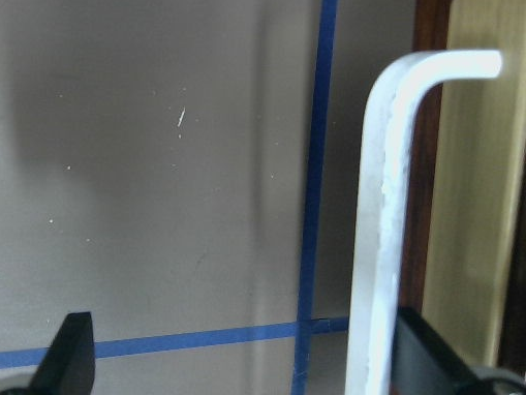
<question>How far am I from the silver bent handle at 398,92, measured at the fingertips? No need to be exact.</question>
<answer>The fingertips are 9 centimetres from the silver bent handle at 398,92.</answer>
